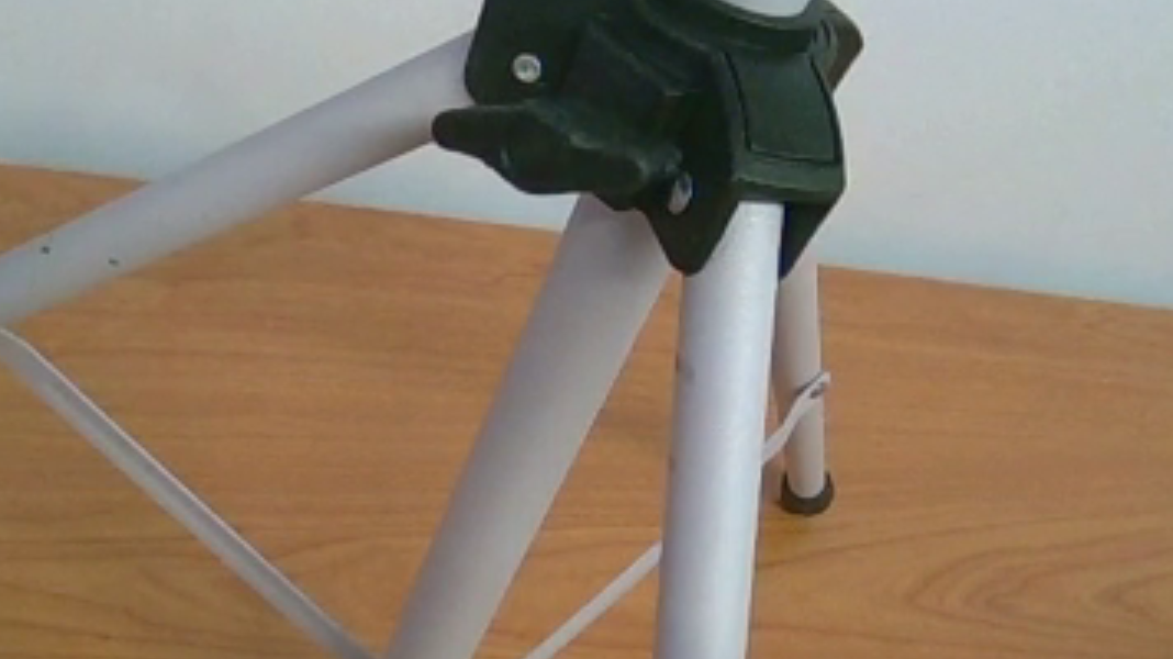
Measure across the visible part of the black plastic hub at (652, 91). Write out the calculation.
Actual size ≈ 5.5 cm
Endpoints: (483, 17), (842, 175)
Size in the image = √((842 - 483)² + (175 - 17)²) = 392 px
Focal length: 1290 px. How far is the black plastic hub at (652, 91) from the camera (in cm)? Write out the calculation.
Depth = focal length · actual size / size in the image = 1290 · 5.5 / 392 = 18.1 cm
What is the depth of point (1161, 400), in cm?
62.1
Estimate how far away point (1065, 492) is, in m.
0.55
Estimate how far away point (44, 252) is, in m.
0.25
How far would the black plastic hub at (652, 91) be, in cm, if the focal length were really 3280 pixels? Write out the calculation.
Depth = focal length · actual size / size in the image = 3280 · 5.5 / 392 = 46.0 cm
